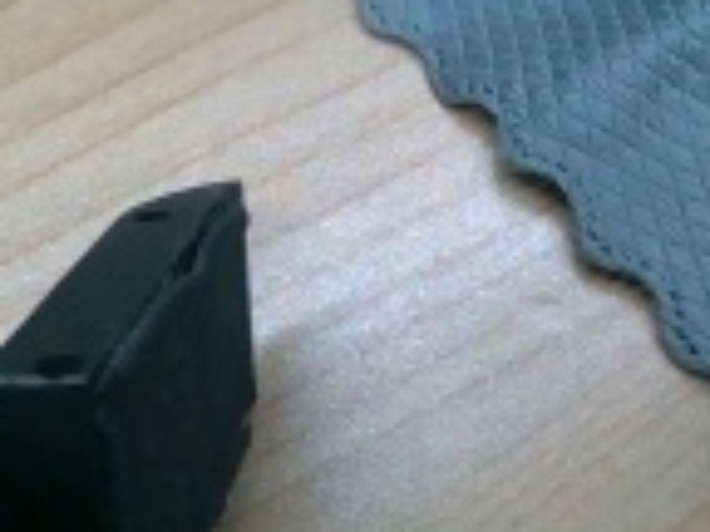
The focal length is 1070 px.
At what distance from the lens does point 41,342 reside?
0.07 metres

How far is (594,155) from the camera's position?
11.8cm

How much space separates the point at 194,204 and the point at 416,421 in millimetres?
33

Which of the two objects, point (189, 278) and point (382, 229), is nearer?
point (189, 278)

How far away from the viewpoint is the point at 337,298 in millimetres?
113

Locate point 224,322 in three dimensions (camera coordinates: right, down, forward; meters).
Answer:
(-0.010, 0.004, 0.087)

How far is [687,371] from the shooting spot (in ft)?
0.35

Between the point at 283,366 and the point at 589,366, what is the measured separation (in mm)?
31

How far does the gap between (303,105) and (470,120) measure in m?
0.02

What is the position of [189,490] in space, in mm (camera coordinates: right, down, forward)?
(-12, 16, 80)

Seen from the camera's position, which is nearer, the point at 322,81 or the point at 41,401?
the point at 41,401

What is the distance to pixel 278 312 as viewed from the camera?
113 millimetres

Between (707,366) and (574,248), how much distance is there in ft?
0.06

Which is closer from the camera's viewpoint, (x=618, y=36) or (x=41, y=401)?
(x=41, y=401)

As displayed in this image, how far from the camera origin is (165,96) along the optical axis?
12.7cm

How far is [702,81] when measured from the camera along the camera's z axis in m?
0.12

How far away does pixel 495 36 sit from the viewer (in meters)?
0.13

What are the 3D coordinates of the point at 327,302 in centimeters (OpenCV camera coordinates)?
(-0.3, 0.4, 11.3)

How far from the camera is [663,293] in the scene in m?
0.11
